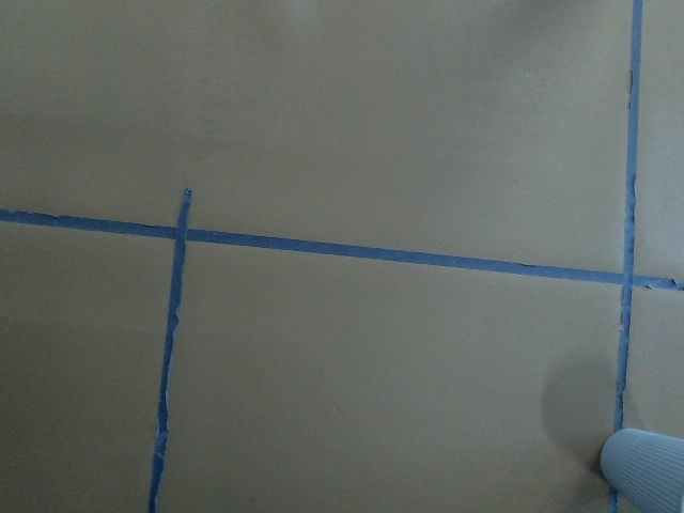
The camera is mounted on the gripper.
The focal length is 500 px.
> How far away from the viewer does point (x=168, y=383) sit (mm)? Format: JSON
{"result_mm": 406}
> From the camera, how far is point (x=298, y=48) (mm)? Format: JSON
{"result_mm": 432}
> Straight-line distance, point (x=168, y=383) to point (x=281, y=199) (mm)? Format: JSON
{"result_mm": 178}
> At what distance from the camera does point (x=550, y=21) appear (mm)? Format: JSON
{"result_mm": 461}
